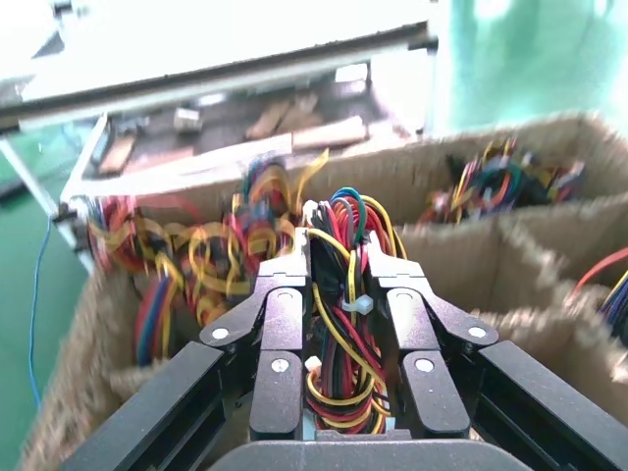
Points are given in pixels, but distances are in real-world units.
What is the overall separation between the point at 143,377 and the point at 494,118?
2.27 metres

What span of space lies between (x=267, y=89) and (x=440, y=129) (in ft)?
3.02

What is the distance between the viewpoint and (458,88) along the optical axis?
243.6cm

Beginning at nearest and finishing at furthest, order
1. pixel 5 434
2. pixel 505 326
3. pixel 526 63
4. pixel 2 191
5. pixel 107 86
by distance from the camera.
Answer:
pixel 505 326, pixel 107 86, pixel 5 434, pixel 2 191, pixel 526 63

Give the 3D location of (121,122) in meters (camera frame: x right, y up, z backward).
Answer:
(-0.751, 0.440, -1.649)

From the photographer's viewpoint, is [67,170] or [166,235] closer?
[166,235]

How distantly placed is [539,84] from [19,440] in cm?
277.3

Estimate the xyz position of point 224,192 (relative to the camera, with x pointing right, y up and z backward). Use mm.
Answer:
(-71, 34, -339)

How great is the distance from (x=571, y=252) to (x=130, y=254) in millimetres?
315

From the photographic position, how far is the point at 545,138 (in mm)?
350

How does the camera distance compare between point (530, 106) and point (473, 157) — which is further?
point (530, 106)

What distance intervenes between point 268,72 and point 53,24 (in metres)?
0.90

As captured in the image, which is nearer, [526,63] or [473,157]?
[473,157]

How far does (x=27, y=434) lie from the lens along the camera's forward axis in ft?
4.01

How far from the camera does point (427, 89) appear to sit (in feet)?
3.54

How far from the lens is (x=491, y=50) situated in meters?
2.77

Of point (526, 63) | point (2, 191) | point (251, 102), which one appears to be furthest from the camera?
point (526, 63)

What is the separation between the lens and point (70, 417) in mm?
215

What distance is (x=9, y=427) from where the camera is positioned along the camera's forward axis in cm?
124.4

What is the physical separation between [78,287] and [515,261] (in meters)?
1.73

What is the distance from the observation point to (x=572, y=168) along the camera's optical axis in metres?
0.31

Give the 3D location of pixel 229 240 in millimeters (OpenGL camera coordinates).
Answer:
(-48, -3, -240)

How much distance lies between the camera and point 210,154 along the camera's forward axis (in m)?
1.33
